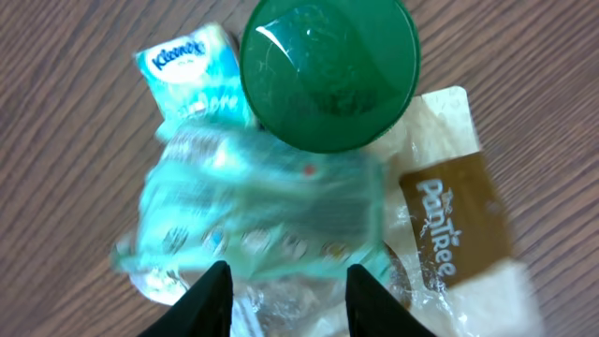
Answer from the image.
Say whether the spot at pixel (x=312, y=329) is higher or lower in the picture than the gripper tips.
lower
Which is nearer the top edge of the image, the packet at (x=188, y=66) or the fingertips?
the packet at (x=188, y=66)
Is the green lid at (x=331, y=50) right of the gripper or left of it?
right
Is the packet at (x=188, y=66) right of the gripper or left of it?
left
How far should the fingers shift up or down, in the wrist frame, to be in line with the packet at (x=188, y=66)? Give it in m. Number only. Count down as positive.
-0.052
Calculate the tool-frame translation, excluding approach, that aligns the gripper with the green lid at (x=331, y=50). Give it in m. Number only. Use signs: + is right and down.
0.012, -0.064
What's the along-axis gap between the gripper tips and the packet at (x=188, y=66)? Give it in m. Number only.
0.098
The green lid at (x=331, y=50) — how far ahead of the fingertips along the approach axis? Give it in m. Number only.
0.045
